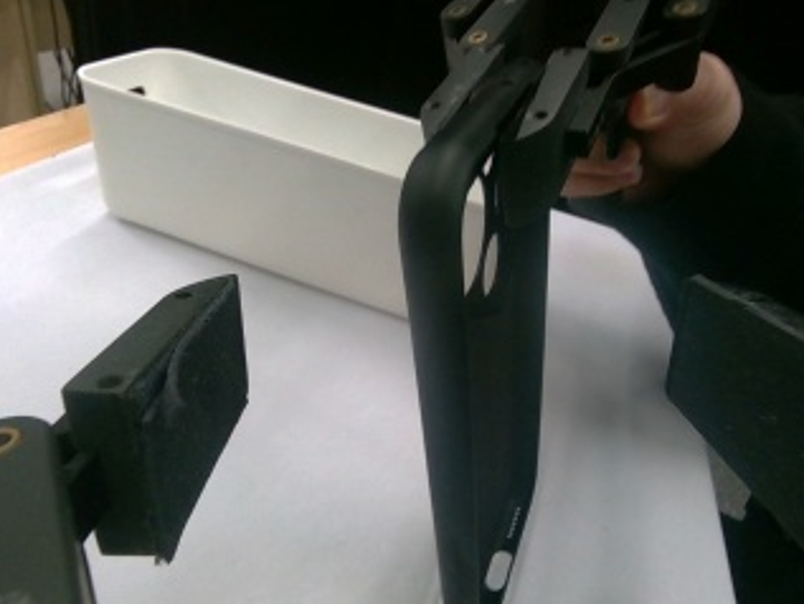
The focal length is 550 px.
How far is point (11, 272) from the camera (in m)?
0.312
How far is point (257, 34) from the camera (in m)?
1.169
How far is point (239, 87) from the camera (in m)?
0.383
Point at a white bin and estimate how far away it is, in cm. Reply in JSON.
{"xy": [252, 166], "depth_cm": 31.2}
